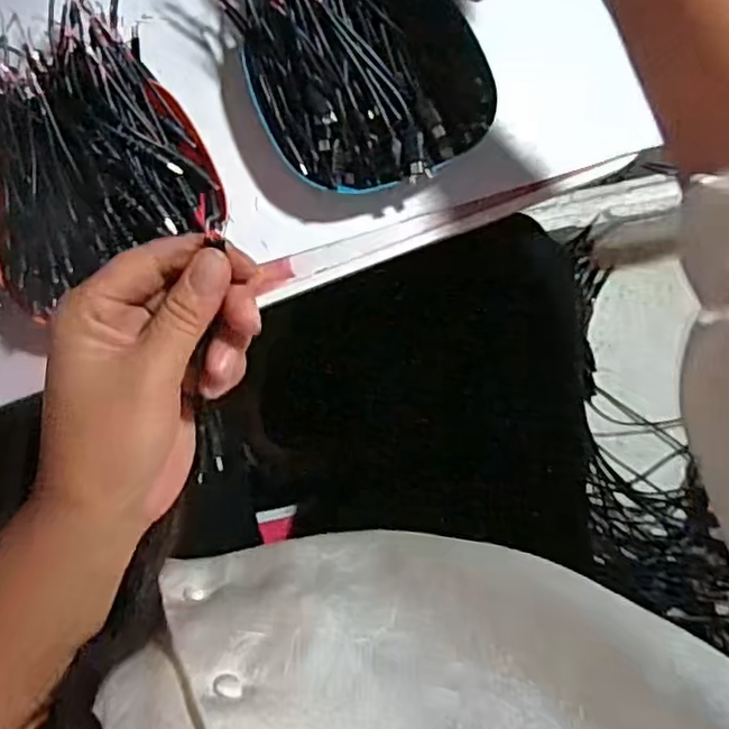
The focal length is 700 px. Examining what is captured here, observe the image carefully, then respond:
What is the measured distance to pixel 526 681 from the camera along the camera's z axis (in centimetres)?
29.6

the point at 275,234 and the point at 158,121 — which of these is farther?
the point at 275,234

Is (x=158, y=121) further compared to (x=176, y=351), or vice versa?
(x=158, y=121)

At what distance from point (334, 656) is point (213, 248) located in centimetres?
16.8

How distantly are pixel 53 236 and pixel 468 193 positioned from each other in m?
0.25

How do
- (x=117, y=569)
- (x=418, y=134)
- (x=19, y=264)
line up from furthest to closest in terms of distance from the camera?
(x=418, y=134) > (x=19, y=264) > (x=117, y=569)

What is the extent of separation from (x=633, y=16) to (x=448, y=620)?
10.70 inches

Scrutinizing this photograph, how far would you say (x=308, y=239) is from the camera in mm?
424

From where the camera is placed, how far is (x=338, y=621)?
1.080 feet

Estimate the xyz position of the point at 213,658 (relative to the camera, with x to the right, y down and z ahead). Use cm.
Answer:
(-6.4, 11.3, 30.8)

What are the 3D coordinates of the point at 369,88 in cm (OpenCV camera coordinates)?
(0.3, -16.2, 39.3)

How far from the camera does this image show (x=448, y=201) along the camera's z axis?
1.438 feet

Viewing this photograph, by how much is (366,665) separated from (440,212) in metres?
0.25

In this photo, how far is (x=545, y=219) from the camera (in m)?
0.69

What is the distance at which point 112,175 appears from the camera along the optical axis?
347 millimetres

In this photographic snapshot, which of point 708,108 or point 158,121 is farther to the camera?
point 158,121

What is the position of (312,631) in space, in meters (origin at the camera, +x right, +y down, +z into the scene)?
(-0.026, 0.105, 0.324)

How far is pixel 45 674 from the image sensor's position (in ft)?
0.98

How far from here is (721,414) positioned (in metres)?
0.33

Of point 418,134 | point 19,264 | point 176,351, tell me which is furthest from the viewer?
point 418,134

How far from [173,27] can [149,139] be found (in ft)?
0.34

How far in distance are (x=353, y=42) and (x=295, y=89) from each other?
0.142 ft

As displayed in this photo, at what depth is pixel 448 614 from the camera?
0.33 meters
